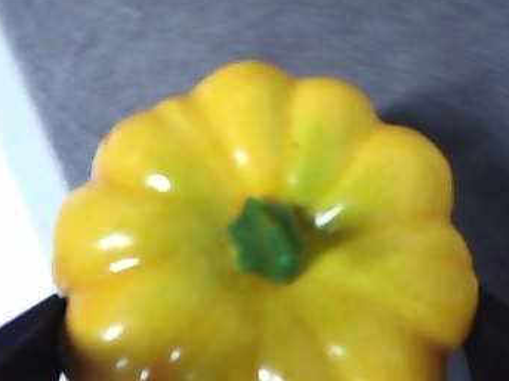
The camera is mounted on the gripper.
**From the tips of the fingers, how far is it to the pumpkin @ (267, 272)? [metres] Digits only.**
0.027

